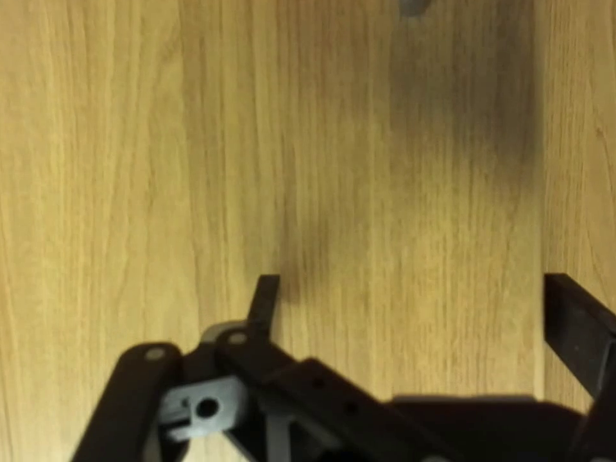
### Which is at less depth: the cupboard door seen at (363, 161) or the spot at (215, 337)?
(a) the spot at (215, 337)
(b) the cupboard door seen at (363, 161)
a

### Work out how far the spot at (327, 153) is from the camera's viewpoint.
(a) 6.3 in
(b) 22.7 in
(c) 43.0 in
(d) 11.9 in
a

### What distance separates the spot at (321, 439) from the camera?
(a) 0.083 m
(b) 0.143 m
a

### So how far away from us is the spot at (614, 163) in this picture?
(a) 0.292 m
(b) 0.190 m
a

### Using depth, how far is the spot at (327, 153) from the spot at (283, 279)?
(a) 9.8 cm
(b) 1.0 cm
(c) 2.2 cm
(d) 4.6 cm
d

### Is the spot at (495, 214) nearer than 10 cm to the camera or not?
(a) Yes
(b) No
b

